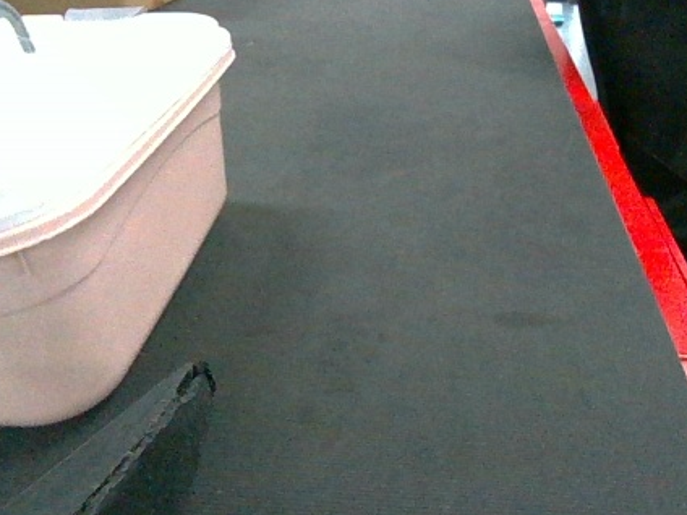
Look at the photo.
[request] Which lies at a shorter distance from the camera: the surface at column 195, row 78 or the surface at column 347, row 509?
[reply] The surface at column 347, row 509 sits closer.
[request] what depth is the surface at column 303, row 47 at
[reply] About 1035 mm.
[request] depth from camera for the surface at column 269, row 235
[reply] Maybe 554 mm.
